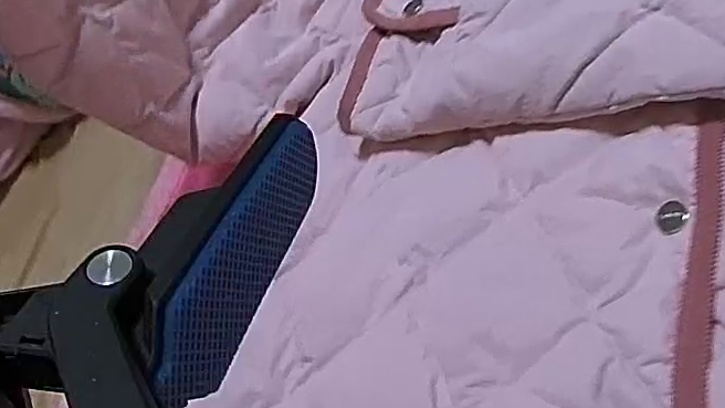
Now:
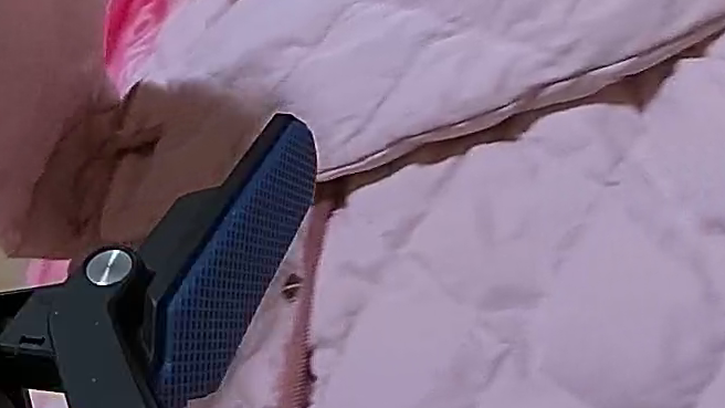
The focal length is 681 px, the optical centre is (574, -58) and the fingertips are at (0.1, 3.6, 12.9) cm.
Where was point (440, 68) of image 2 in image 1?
out of view
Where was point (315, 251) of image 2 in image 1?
[715, 176]
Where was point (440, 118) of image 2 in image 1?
out of view
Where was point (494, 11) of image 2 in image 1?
out of view
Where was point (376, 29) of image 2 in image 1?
out of view
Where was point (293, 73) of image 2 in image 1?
out of view
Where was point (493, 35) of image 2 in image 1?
out of view
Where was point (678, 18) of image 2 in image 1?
out of view
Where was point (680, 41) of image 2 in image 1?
out of view
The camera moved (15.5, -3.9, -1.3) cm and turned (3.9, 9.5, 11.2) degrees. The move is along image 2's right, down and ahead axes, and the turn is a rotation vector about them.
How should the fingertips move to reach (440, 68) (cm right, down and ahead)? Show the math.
Same point in image 1: out of view, so can't triangulate
Depth by eye ≈ 29.5 cm
Right of the camera ≈ -6.0 cm
Down from the camera ≈ 5.6 cm
Offset = (right, down, depth) - fingertips = (-6.0, 5.6, 29.5) - (0.1, 3.6, 12.9) = (-6.1, 2.0, 16.6) cm
Is that point where the fingertips would close? no
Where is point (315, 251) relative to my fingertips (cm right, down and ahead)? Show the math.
Same point in image 1: (715, 176)
Lens distortion: too large to triangulate
Depth by eye ≈ 27.9 cm
Right of the camera ≈ -12.2 cm
Down from the camera ≈ 14.5 cm
Offset = (right, down, depth) - fingertips = (-12.2, 14.5, 27.9) - (0.1, 3.6, 12.9) = (-12.3, 10.9, 15.0) cm
Is that point where the fingertips would close? no
